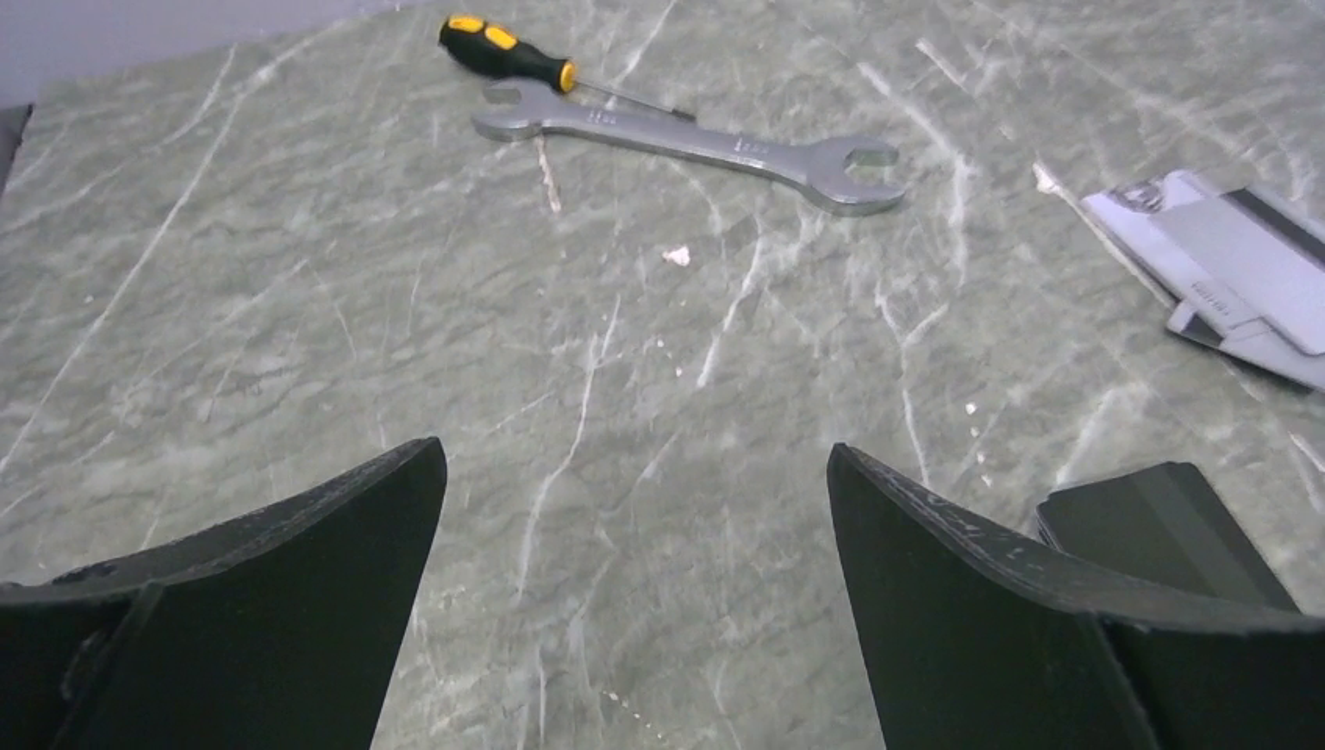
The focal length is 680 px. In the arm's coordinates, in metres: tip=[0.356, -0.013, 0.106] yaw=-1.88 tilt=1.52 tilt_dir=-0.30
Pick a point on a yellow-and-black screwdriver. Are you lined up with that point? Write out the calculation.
Yellow-and-black screwdriver: at (485, 47)
Spot straight below the gripper: (665, 592)
Offset right in the picture ≈ -0.097 m
Offset up in the picture ≈ 0.286 m
Picture right, in the arm's axes = (cos(yaw), sin(yaw)) = (cos(-1.88), sin(-1.88)) = (-0.304, -0.953)
Picture up, in the arm's axes = (-sin(yaw), cos(yaw)) = (0.953, -0.304)
Move = offset right × picture right + offset up × picture up = -0.097 × (-0.304, -0.953) + 0.286 × (0.953, -0.304) = (0.302, 0.005) m
Goal = tip + move = (0.356, -0.013) + (0.302, 0.005) = (0.658, -0.008) m
Length of the move = √(0.302² + 0.005²) = 0.302 m
Lined up (within 0.02 m)? 0.302 ≥ 0.02, so no
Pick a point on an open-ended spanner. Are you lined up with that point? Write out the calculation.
Open-ended spanner: at (807, 167)
Spot straight below the gripper: (665, 592)
Offset right in the picture ≈ 0.068 m
Offset up in the picture ≈ 0.196 m
Picture right, in the arm's axes = (cos(yaw), sin(yaw)) = (cos(-1.88), sin(-1.88)) = (-0.304, -0.953)
Picture up, in the arm's axes = (-sin(yaw), cos(yaw)) = (0.953, -0.304)
Move = offset right × picture right + offset up × picture up = 0.068 × (-0.304, -0.953) + 0.196 × (0.953, -0.304) = (0.166, -0.124) m
Goal = tip + move = (0.356, -0.013) + (0.166, -0.124) = (0.522, -0.137) m
Length of the move = √(0.166² + (-0.124)²) = 0.207 m
Lined up (within 0.02 m)? 0.207 ≥ 0.02, so no
